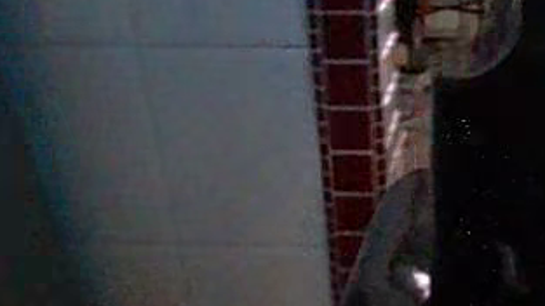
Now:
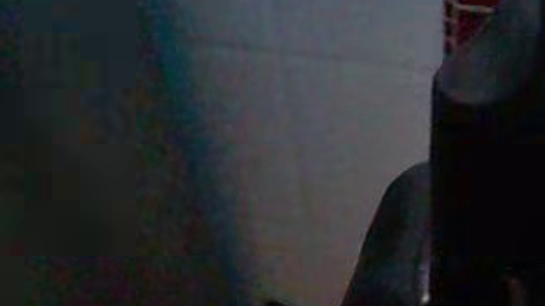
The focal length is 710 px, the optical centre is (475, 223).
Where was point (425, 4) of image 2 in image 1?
[307, 194]
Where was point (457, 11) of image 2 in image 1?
[334, 198]
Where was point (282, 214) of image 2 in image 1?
out of view
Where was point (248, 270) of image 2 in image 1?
out of view
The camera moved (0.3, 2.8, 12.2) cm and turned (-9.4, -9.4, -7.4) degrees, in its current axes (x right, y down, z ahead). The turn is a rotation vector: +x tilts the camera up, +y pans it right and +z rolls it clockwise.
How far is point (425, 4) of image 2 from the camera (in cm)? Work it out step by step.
Same point in image 1: (307, 194)
Lens distortion: small
Corrected for the turn = (307, 194) rotated by (9.4, 9.4, 7.4) degrees = (437, 64)
Shift in y = 64 - 4 = 60 px
Pixels from centre = 64 - 223 = -159 px
Depth = (focal length * move down - pixels from centre * move ahead) / shift = (710 * 2.8 - (-159) * 12.2) / 60 = (1988 - (-1939.8)) / 60 = 3927.8 / 60 = 65.5 cm
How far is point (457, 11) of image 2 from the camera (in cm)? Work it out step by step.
Same point in image 1: (334, 198)
Lens distortion: small
Corrected for the turn = (334, 198) rotated by (9.4, 9.4, 7.4) degrees = (462, 71)
Shift in y = 71 - 11 = 60 px
Pixels from centre = 71 - 223 = -152 px
Depth = (focal length * move down - pixels from centre * move ahead) / shift = (710 * 2.8 - (-152) * 12.2) / 60 = (1988 - (-1854.4)) / 60 = 3842.4 / 60 = 64.0 cm
